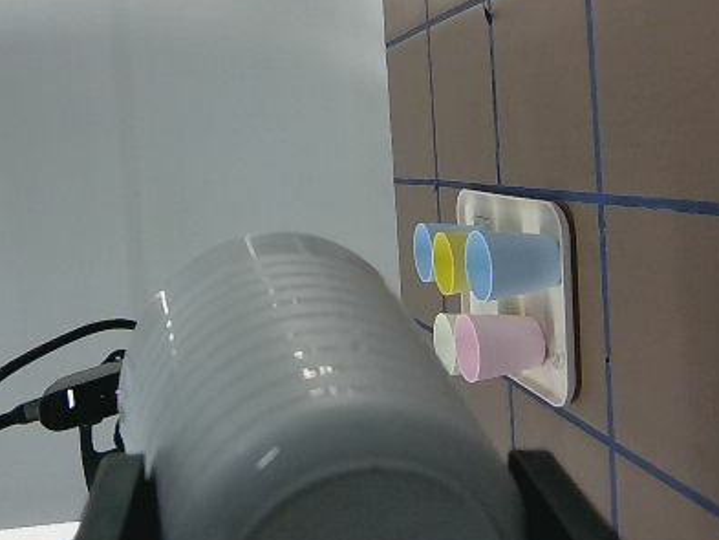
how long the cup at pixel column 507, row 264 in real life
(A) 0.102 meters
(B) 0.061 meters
A

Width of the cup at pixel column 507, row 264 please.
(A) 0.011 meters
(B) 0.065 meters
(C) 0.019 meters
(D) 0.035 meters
B

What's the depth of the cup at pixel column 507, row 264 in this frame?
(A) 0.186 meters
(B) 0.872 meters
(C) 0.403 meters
B

